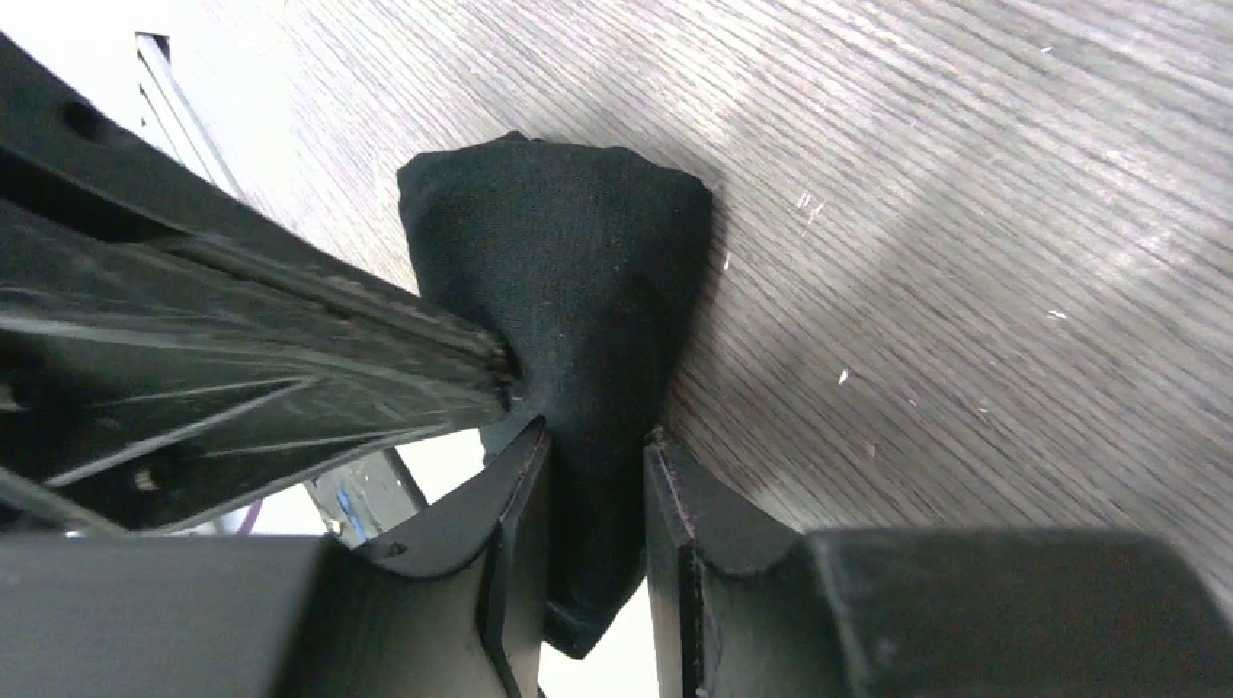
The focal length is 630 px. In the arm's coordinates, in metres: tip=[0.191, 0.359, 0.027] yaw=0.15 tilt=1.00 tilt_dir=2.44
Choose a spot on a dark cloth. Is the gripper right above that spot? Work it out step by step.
Dark cloth: pixel (559, 231)
Going straight down, the gripper lands at: (649, 417)
Error right in the image ≈ 0.003 m
Error up in the image ≈ 0.046 m
Image right, in the arm's axes = (cos(yaw), sin(yaw)) = (cos(0.15), sin(0.15)) = (0.989, 0.149)
Image up, in the arm's axes = (-sin(yaw), cos(yaw)) = (-0.149, 0.989)
Move = error right × image right + error up × image up = 0.003 × (0.989, 0.149) + 0.046 × (-0.149, 0.989) = (-0.004, 0.046) m
New position = tip + move = (0.191, 0.359) + (-0.004, 0.046) = (0.187, 0.405) m
Length of the move = √((-0.004)² + 0.046²) = 0.046 m
Lined up (within 0.02 m)? 0.046 ≥ 0.02, so no
